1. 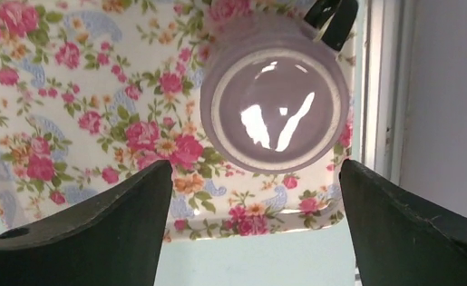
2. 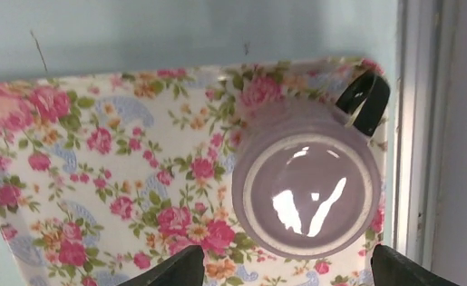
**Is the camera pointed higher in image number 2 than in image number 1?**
yes

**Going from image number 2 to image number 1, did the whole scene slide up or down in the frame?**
up

